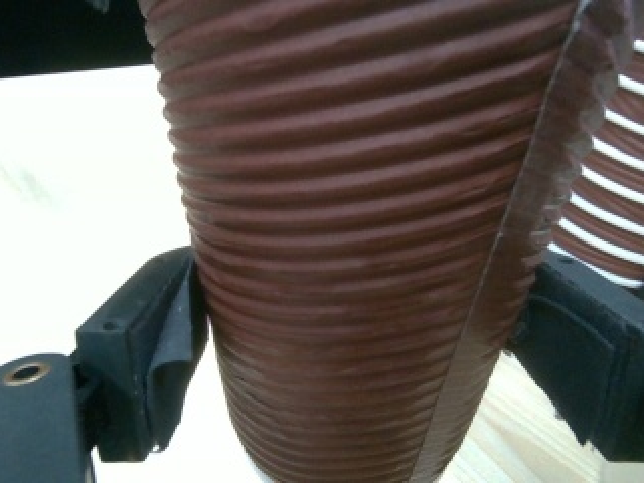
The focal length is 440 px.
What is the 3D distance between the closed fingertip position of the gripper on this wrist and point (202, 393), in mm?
111

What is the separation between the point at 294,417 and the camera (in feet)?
0.252

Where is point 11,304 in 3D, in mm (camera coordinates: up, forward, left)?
(-31, 214, 155)

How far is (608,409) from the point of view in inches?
2.73

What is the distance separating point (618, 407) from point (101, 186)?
329 mm

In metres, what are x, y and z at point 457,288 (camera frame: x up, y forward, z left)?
(-0.007, 0.063, -0.019)

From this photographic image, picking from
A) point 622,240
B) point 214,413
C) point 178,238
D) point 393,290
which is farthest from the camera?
point 178,238

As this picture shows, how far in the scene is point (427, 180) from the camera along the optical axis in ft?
0.172

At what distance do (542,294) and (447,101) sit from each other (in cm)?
5.2

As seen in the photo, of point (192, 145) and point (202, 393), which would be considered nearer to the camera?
point (192, 145)

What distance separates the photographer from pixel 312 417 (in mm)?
76

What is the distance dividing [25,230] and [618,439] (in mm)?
302

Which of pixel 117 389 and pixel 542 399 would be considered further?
pixel 542 399

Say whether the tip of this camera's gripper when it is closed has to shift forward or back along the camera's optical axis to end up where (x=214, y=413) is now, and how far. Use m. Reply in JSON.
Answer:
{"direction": "forward", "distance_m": 0.067}

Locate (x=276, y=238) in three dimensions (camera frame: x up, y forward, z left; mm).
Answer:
(0, 59, 6)

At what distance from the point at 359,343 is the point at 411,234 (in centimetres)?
1.9

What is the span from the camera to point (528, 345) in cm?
8.8

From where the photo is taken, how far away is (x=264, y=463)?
0.290 ft

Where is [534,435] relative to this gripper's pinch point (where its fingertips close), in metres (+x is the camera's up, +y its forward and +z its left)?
(-0.077, 0.075, -0.084)

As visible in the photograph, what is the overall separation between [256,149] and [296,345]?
0.100 feet

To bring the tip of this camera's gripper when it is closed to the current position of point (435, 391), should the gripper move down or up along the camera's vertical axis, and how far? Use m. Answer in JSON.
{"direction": "down", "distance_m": 0.019}

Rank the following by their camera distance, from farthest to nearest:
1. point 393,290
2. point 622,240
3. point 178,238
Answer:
point 178,238 → point 622,240 → point 393,290

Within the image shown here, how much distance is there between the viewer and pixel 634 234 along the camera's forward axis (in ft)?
0.654

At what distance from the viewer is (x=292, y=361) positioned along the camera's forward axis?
0.069 m

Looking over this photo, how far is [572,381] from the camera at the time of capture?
0.077 metres

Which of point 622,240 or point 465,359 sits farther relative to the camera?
point 622,240

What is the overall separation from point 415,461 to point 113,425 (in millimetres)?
57
